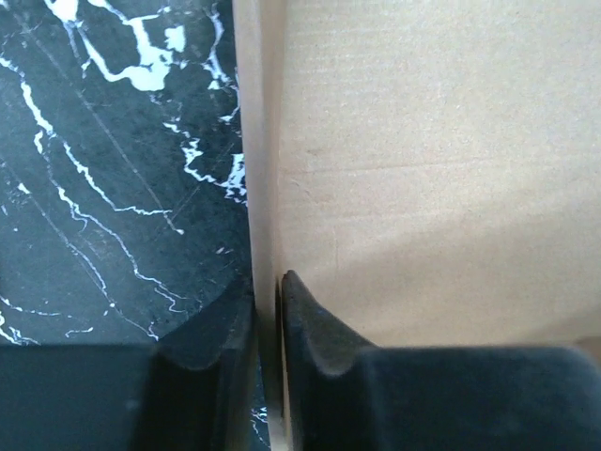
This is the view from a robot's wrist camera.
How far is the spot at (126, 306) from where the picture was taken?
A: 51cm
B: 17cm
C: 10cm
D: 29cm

B

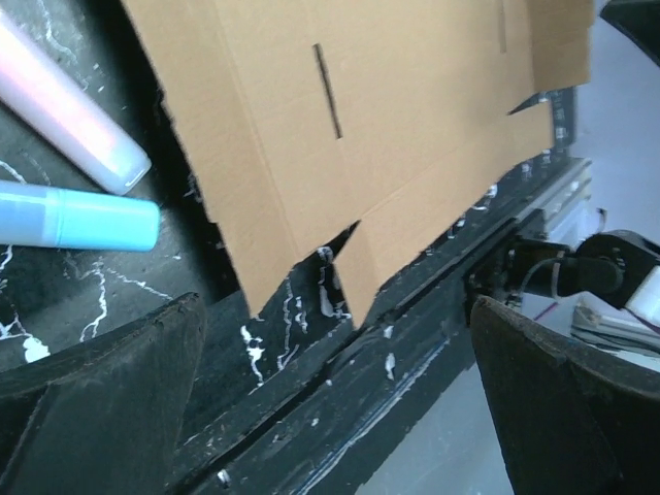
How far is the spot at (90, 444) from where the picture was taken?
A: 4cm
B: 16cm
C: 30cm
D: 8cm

D

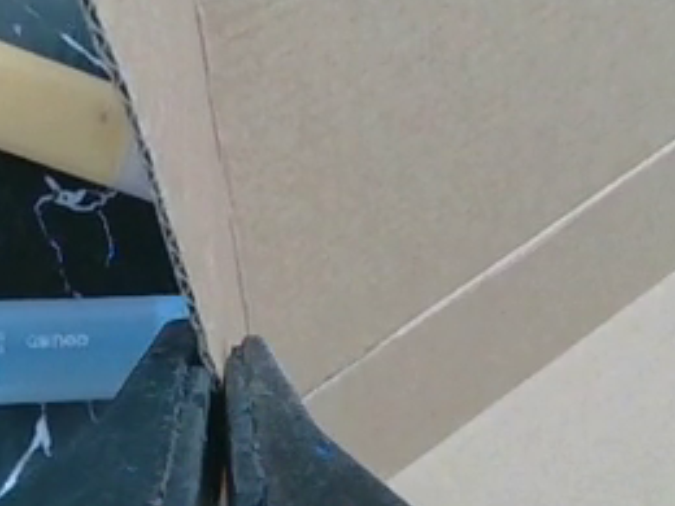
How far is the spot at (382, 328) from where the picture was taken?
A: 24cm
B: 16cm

A

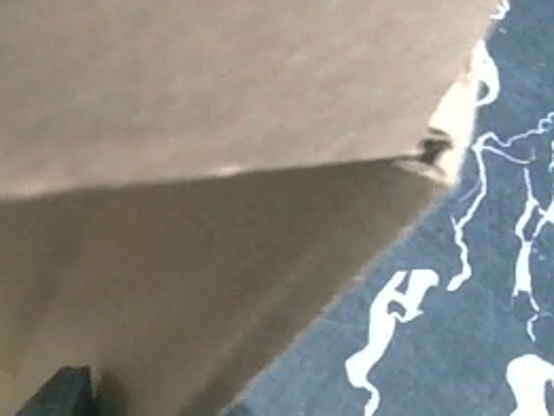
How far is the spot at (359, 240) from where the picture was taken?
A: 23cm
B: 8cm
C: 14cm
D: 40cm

B

